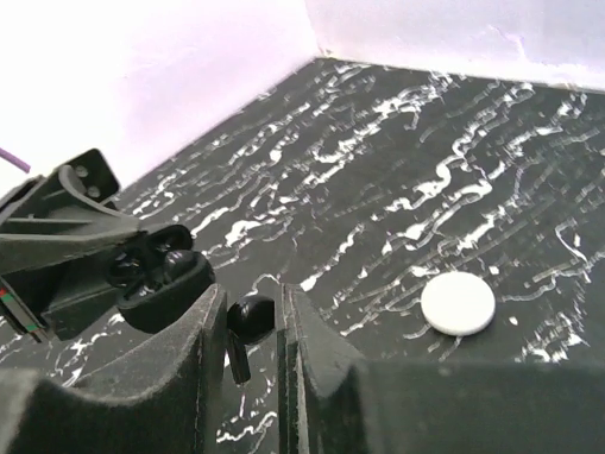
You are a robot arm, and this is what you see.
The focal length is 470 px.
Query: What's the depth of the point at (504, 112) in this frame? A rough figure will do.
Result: 20 inches or so.
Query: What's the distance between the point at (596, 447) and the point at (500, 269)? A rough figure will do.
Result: 14 inches
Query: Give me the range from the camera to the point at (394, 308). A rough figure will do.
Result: About 14 inches from the camera.
